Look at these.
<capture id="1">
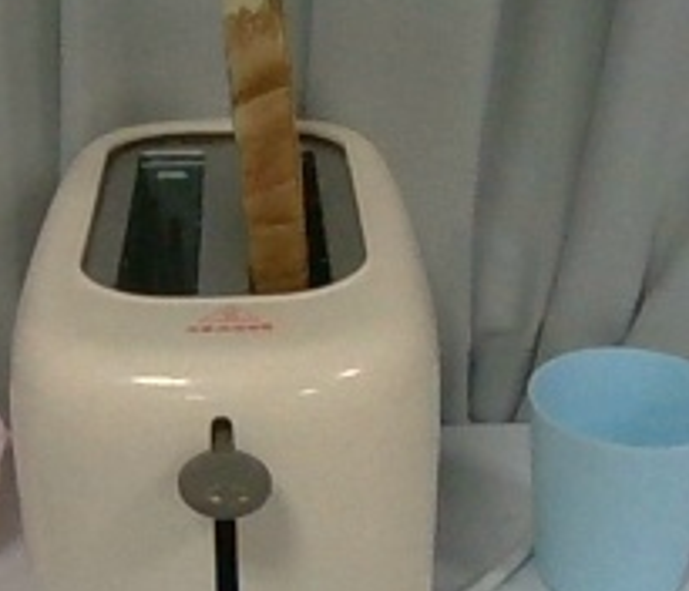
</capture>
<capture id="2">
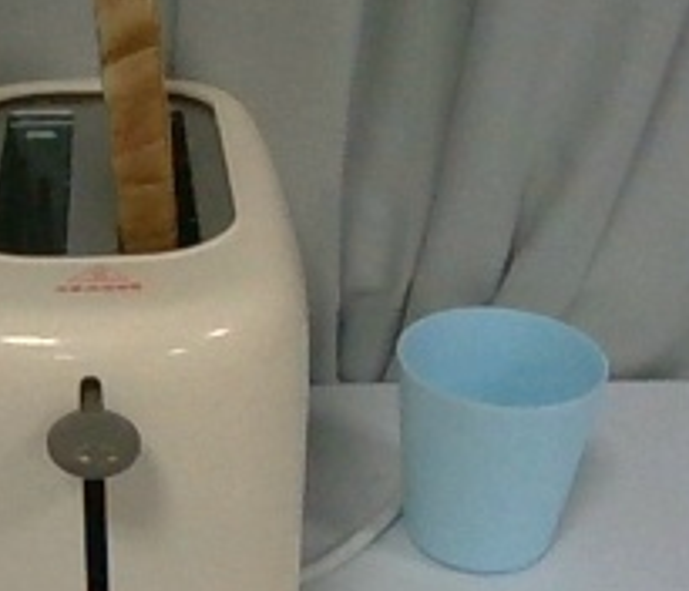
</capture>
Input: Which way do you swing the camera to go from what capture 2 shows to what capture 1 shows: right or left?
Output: left
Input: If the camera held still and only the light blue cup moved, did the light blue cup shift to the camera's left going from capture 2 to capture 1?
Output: no
